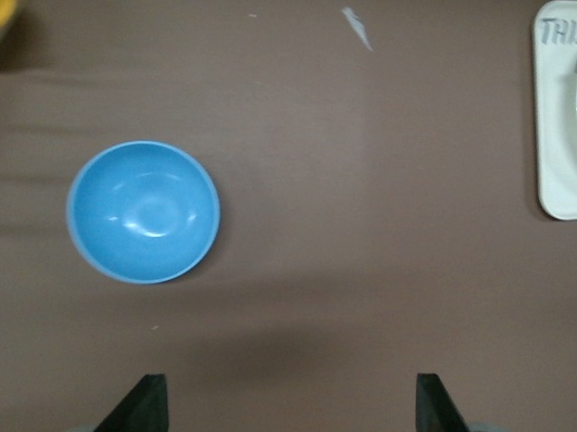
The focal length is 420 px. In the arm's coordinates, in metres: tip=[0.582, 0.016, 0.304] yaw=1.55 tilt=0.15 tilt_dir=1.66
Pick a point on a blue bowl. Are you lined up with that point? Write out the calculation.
Blue bowl: at (143, 202)
Where the gripper would land: (271, 261)
Error right in the picture ~ -0.128 m
Error up in the picture ~ 0.068 m
Picture right, in the arm's axes = (cos(yaw), sin(yaw)) = (cos(1.55), sin(1.55)) = (0.021, 1.000)
Picture up, in the arm's axes = (-sin(yaw), cos(yaw)) = (-1.000, 0.021)
Move = error right * picture right + error up * picture up = -0.128 * (0.021, 1.000) + 0.068 * (-1.000, 0.021) = (-0.071, -0.127) m
Target = tip + move = (0.582, 0.016) + (-0.071, -0.127) = (0.511, -0.111) m
Distance to move = sqrt((-0.071)**2 + (-0.127)**2) = 0.145 m
Lined up (within 0.02 m)? 0.145 >= 0.02, so no
